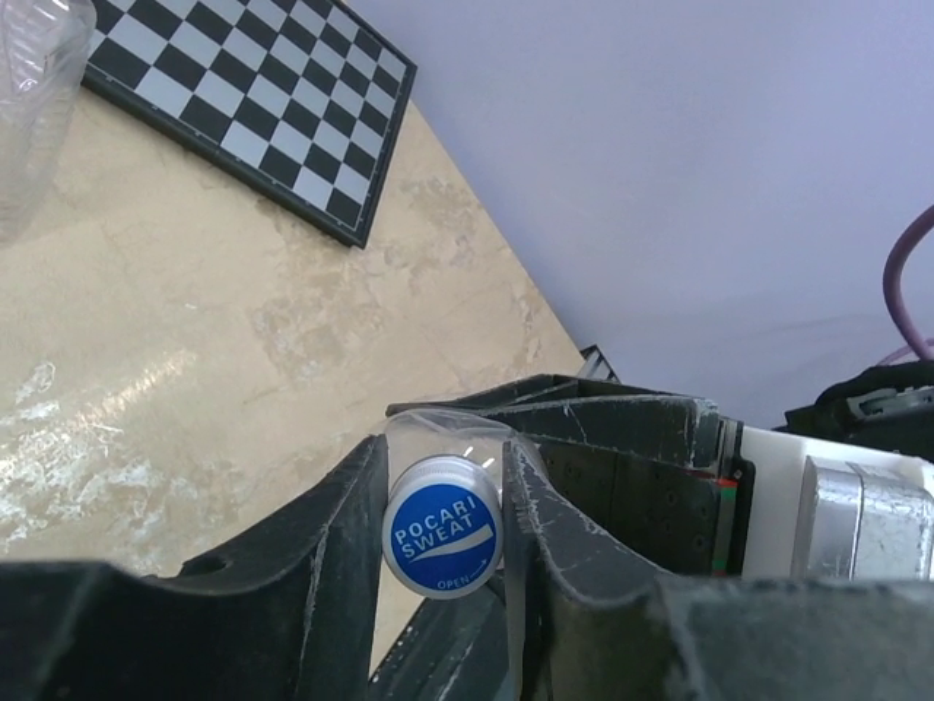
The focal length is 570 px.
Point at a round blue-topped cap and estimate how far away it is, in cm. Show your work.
Pixel: (442, 522)
Edge pixels: (442, 456), (442, 598)
Apparent size = 598 - 456 = 142 px
Actual size ≈ 3.2 cm
Distance from the camera = focal length * actual size / apparent size = 570 * 3.2 / 142 = 12.8 cm
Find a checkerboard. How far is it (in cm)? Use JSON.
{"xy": [283, 91], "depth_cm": 56.8}
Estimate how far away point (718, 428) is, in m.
0.182
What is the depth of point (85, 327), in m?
0.400
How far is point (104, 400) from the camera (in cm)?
39.3
